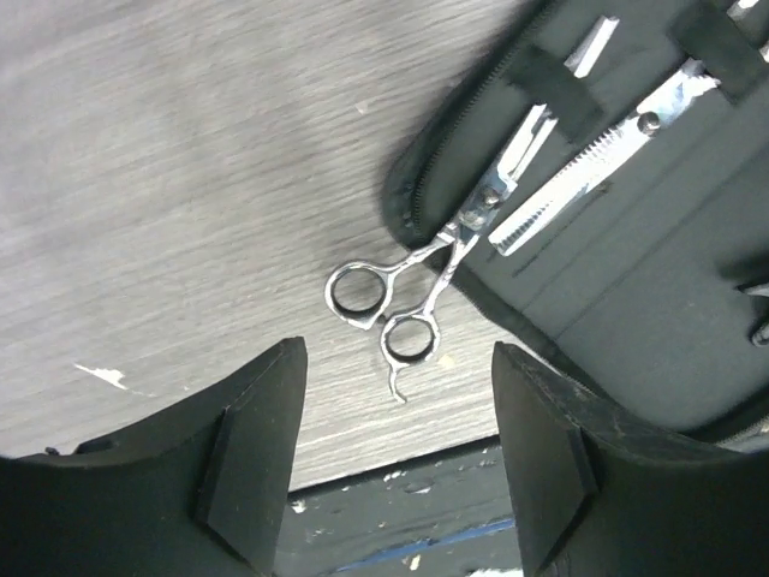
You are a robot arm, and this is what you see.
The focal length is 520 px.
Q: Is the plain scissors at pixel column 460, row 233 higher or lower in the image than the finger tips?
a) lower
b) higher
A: b
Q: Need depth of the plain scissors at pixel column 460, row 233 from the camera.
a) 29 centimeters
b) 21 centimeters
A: b
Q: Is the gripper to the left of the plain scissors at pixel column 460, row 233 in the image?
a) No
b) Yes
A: b
